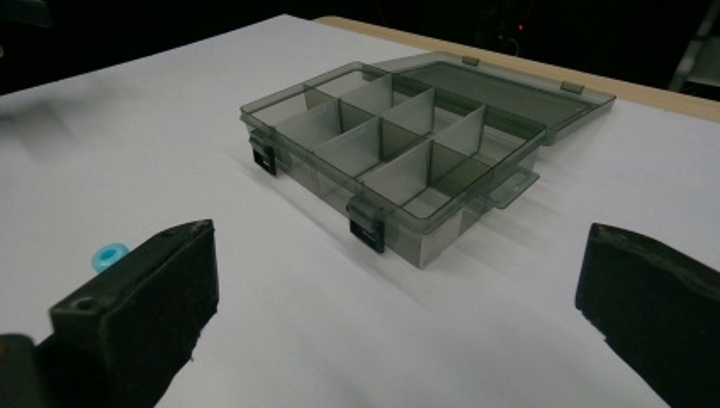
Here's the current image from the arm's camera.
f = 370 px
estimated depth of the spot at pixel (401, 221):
20 cm.
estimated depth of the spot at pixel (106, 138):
37 cm.
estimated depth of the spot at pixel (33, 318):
21 cm.
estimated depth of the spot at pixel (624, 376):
16 cm.
